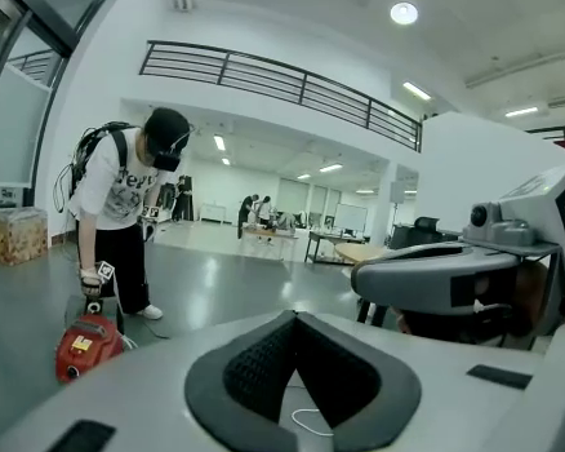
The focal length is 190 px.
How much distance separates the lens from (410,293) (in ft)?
0.317

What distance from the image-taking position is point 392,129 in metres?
3.924

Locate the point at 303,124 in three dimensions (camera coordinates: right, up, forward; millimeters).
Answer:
(377, 1849, 3269)

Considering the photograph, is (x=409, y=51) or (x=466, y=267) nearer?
(x=466, y=267)

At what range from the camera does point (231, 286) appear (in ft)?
7.189

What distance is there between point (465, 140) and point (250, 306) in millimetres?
4678

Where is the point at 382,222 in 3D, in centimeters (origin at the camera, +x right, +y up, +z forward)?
(218.2, 5.9, 394.4)

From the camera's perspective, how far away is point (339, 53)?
133.62 inches

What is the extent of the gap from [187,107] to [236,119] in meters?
0.900

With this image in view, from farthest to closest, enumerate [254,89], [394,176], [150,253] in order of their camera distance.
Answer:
[394,176] > [254,89] > [150,253]

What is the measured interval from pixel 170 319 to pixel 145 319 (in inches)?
7.88

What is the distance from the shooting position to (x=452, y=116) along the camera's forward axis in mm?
2956

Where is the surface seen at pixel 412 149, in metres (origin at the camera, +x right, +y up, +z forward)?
(3.097, 1.830, 3.905)

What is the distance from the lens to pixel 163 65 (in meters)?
2.638

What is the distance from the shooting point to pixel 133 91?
252.1 cm

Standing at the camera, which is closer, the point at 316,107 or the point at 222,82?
the point at 222,82

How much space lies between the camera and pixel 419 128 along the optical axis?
13.035 feet

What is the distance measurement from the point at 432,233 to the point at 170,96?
4357 mm

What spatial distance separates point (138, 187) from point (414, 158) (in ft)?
16.934

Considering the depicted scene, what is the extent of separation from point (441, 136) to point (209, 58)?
5.024 metres

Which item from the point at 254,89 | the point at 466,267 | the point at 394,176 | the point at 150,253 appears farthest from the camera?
the point at 394,176

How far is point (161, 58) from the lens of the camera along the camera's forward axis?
2.571 metres

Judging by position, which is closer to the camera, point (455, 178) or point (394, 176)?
point (455, 178)
